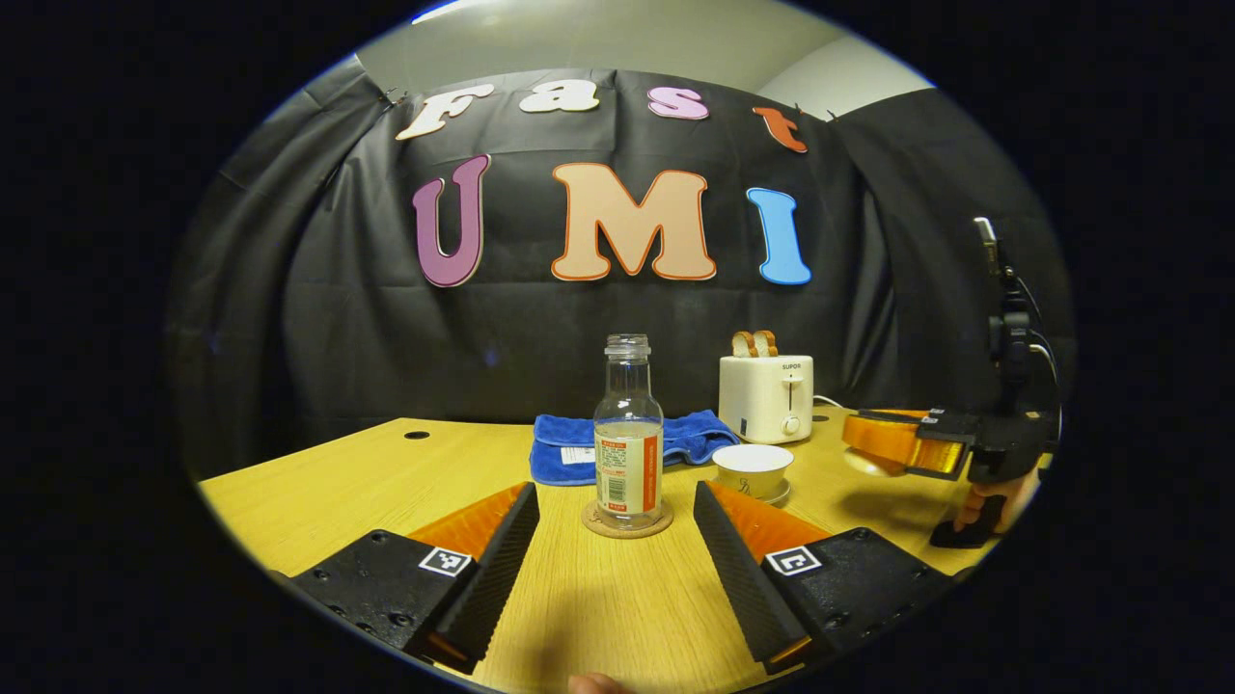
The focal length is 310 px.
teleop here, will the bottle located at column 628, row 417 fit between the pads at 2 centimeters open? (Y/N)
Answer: N
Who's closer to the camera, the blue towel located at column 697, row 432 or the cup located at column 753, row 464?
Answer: the cup
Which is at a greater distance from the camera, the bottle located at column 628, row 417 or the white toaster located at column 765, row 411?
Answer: the white toaster
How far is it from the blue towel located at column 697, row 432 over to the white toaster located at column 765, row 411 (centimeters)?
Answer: about 11.9 centimeters
